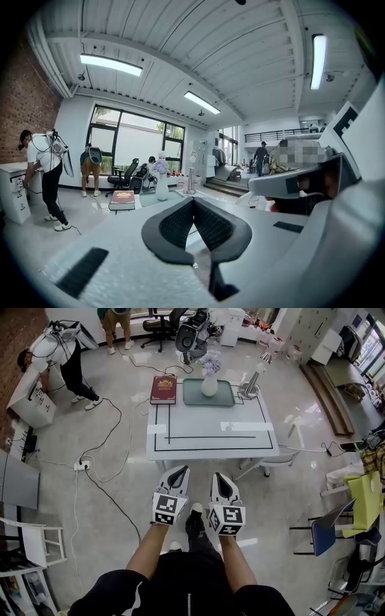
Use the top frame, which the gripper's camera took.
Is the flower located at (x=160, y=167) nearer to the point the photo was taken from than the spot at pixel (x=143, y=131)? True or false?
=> true
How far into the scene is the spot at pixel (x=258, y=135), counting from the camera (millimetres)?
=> 6137
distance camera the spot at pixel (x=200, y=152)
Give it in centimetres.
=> 366.9
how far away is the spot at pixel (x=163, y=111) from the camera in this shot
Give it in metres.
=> 2.971
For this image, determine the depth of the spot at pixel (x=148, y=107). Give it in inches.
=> 103.0
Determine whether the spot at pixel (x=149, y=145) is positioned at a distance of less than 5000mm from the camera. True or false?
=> true
